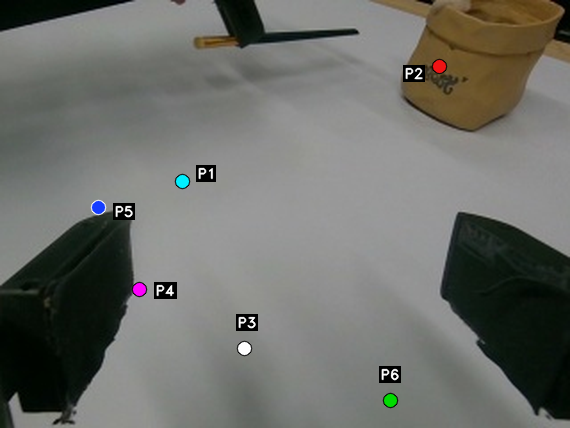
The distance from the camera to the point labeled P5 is twenty-four centimetres.
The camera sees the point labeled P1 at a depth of twenty-six centimetres.
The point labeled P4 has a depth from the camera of twenty centimetres.
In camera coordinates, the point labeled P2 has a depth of twenty-nine centimetres.
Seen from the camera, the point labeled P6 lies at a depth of sixteen centimetres.
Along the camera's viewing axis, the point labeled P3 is eighteen centimetres out.
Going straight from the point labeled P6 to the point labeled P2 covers twenty-three centimetres.
